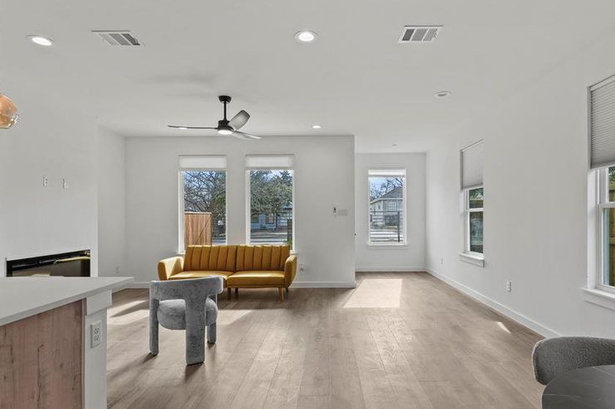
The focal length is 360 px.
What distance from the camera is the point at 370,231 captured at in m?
8.48

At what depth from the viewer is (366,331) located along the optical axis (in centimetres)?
396

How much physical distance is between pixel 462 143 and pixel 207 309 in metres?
4.80

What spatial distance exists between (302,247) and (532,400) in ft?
15.2

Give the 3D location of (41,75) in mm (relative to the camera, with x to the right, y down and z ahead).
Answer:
(-2811, -1358, 4064)

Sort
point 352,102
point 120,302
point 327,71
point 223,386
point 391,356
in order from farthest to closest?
point 120,302 > point 352,102 > point 327,71 > point 391,356 > point 223,386

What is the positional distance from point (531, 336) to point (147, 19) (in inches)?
180

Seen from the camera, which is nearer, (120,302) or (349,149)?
(120,302)

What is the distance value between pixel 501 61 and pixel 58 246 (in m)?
5.40

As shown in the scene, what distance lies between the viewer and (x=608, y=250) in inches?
117

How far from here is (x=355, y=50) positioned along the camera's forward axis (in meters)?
3.28

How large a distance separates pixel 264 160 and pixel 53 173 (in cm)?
324

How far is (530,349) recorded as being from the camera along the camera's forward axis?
3.24m

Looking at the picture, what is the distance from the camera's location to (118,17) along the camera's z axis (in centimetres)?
284

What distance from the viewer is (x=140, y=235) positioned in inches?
271

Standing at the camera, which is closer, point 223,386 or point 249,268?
point 223,386

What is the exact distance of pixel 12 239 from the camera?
4010mm

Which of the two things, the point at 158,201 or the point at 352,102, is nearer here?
the point at 352,102

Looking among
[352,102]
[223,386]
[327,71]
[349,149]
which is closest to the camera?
[223,386]

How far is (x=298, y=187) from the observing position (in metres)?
6.69

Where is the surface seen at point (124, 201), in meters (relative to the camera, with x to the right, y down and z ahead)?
(-3.36, -0.04, 6.91)

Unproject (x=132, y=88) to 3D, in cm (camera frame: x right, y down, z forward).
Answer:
(-202, -135, 439)

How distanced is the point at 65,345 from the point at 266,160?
5.29 m
